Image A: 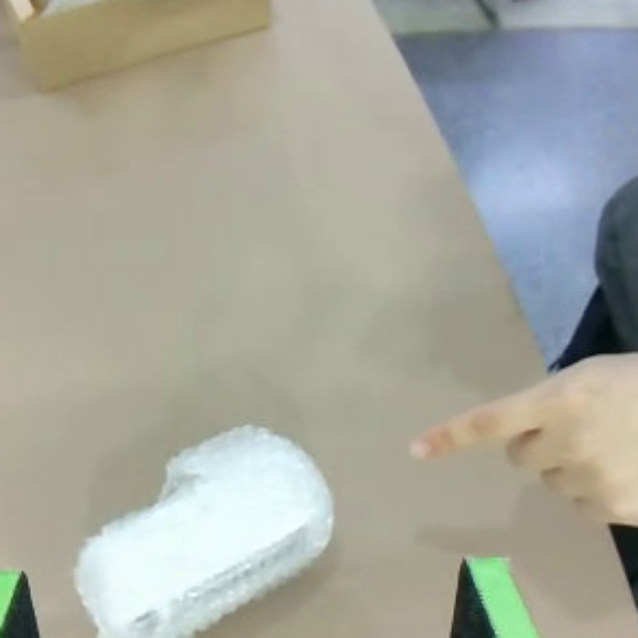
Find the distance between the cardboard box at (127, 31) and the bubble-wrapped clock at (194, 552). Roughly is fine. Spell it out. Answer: Fifty centimetres
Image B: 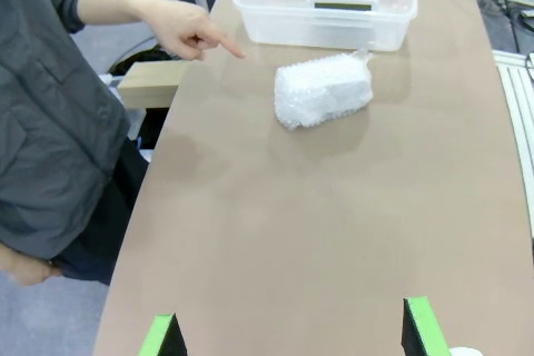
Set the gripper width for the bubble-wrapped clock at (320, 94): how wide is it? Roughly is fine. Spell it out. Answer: Ten centimetres
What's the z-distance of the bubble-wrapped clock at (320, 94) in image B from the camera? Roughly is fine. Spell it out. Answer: Fifty-eight centimetres
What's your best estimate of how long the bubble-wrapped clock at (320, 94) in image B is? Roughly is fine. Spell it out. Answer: Fifteen centimetres
